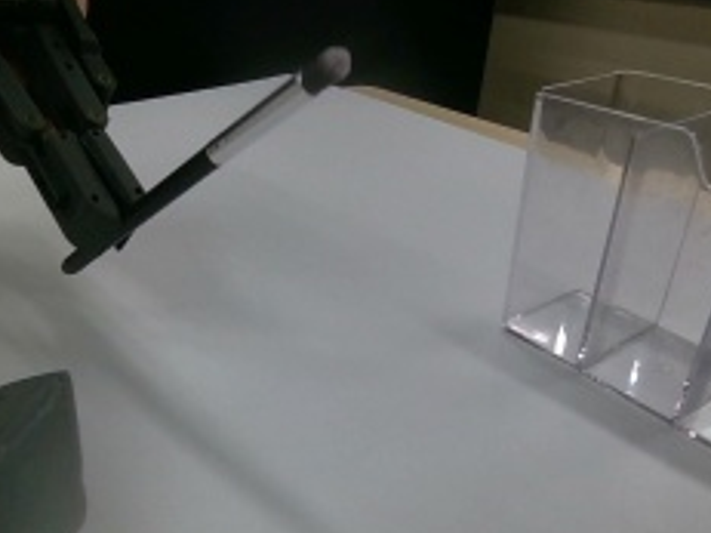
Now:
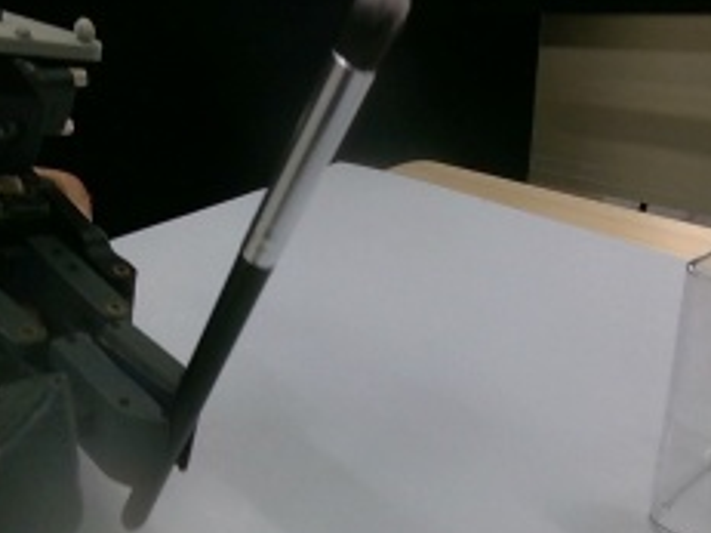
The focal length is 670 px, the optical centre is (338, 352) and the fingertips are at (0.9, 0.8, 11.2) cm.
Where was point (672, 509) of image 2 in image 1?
[520, 321]
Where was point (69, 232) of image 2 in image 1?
[68, 27]
